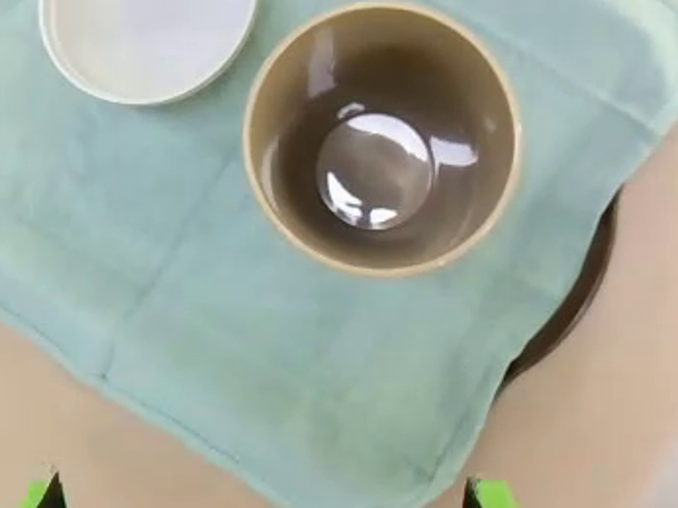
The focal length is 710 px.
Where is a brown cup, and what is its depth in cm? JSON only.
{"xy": [379, 130], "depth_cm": 34.6}
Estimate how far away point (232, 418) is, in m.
0.39
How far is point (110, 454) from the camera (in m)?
0.42
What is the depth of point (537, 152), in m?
0.35
